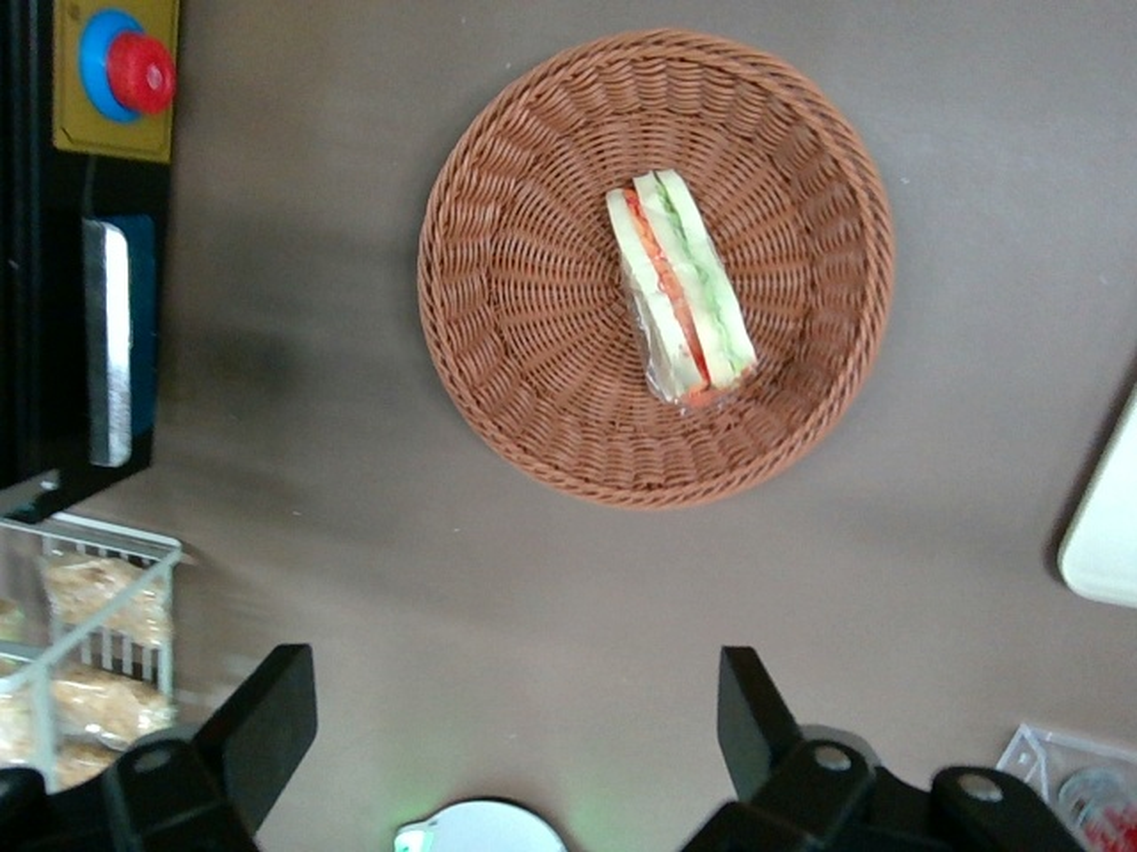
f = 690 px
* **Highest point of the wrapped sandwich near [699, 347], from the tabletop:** 125 millimeters
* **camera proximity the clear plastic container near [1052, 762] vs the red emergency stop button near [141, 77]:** The red emergency stop button
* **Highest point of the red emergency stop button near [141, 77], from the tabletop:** 86 millimeters
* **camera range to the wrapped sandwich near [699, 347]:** 380 millimeters
